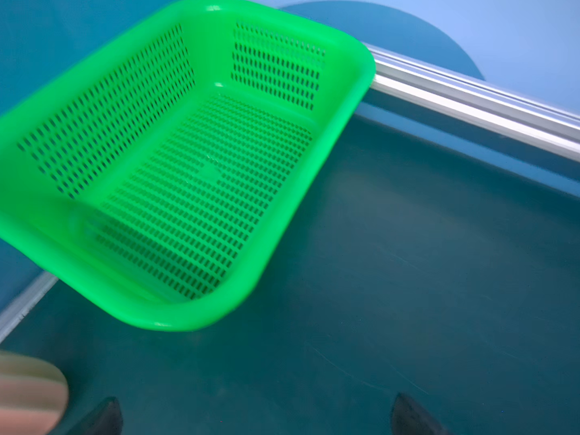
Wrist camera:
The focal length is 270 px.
1. Need the farther of the spot at pixel (384, 340) and the spot at pixel (118, 349) from the camera.
the spot at pixel (384, 340)
2. Need the farther of the green basket @ (346, 110) and the spot at pixel (163, 398) from the camera.
the green basket @ (346, 110)
3. Need the farther of the spot at pixel (80, 71) and the spot at pixel (231, 16) from the camera.
the spot at pixel (231, 16)
4. how about the spot at pixel (353, 62), is it farther than 15 centimetres from the camera
Answer yes or no.
yes
5. Estimate the distance between the camera and the spot at pixel (452, 284). Round it.
30 centimetres
6. Please give distance of the spot at pixel (384, 340) from the green basket @ (346, 110). Round it.
20 centimetres
